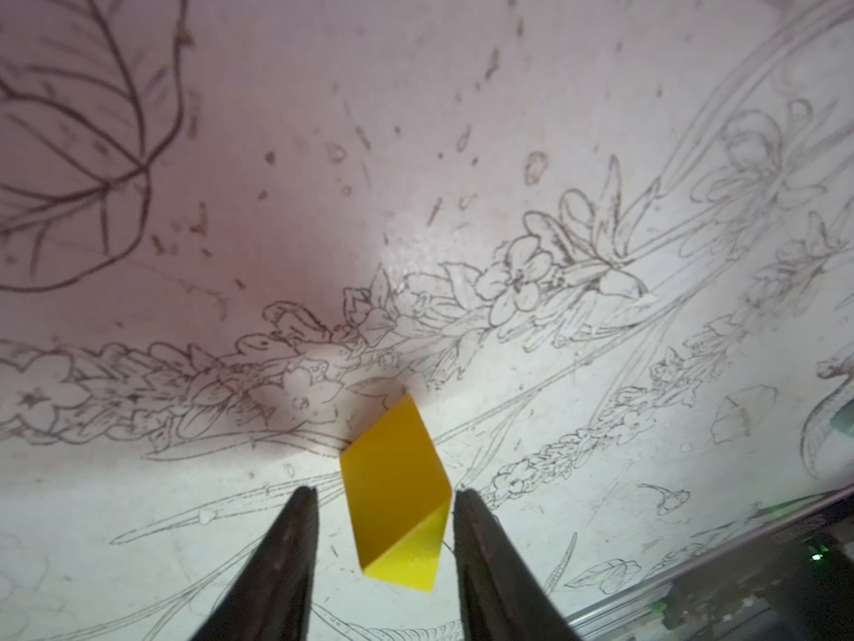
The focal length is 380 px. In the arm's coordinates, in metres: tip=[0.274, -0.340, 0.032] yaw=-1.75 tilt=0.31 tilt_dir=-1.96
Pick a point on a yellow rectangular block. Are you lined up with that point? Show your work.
Yellow rectangular block: pixel (396, 481)
Going straight down, the gripper lands at: (388, 510)
Gap right in the image ~ 0.003 m
Gap up in the image ~ 0.008 m
Image right, in the arm's axes = (cos(yaw), sin(yaw)) = (cos(-1.75), sin(-1.75)) = (-0.178, -0.984)
Image up, in the arm's axes = (-sin(yaw), cos(yaw)) = (0.984, -0.178)
Move = gap right * image right + gap up * image up = 0.003 * (-0.178, -0.984) + 0.008 * (0.984, -0.178) = (0.007, -0.004) m
Target = tip + move = (0.274, -0.340) + (0.007, -0.004) = (0.281, -0.344) m
Length of the move = sqrt(0.007**2 + (-0.004)**2) = 0.008 m
Lined up (within 0.02 m)? 0.008 < 0.02, so yes
